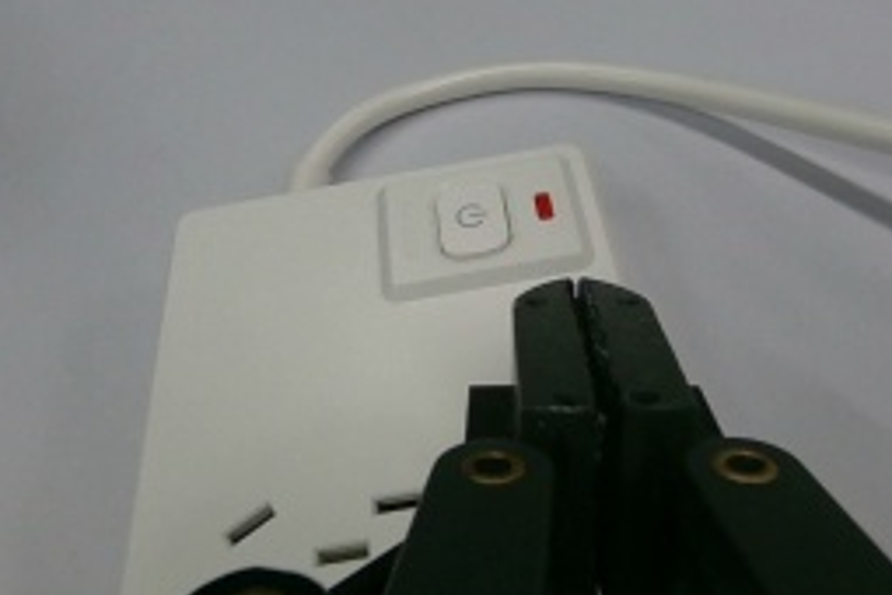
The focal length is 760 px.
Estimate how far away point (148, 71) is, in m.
0.226
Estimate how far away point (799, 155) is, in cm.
17.9
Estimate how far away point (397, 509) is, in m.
0.112
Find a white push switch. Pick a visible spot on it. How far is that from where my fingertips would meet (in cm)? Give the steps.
Where the fingertips would meet: at (569, 338), depth ~ 11.2 cm
White push switch: at (470, 201), depth ~ 14.5 cm
Ahead = object depth - fingertip depth = 14.5 - 11.2 = 3.3 cm
Right of the fingertips ~ -1.6 cm
Down from the fingertips ~ -2.4 cm
Distance = sqrt(ahead**2 + right**2 + down**2) = sqrt(3.3**2 + (-1.6)**2 + (-2.4)**2) = 4.4 cm
